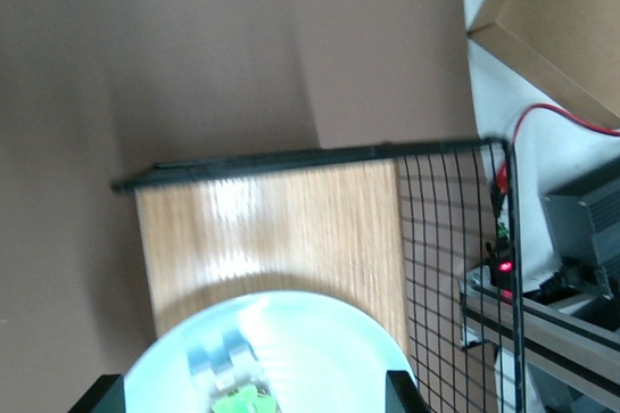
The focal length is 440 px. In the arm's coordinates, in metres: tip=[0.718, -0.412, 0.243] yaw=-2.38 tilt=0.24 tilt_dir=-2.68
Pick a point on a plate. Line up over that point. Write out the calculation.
Plate: at (325, 355)
Spot straight below the gripper: (234, 309)
Error right in the image ≈ 0.055 m
Error up in the image ≈ -0.040 m
Image right, in the arm's axes = (cos(yaw), sin(yaw)) = (cos(-2.38), sin(-2.38)) = (-0.724, -0.690)
Image up, in the arm's axes = (-sin(yaw), cos(yaw)) = (0.690, -0.724)
Move = error right · image right + error up · image up = 0.055 · (-0.724, -0.690) + (-0.040) · (0.690, -0.724) = (-0.067, -0.009) m
Goal = tip + move = (0.718, -0.412) + (-0.067, -0.009) = (0.651, -0.421) m
Length of the move = √((-0.067)² + (-0.009)²) = 0.068 m
Lined up already (within 0.02 m)? 0.068 ≥ 0.02, so no
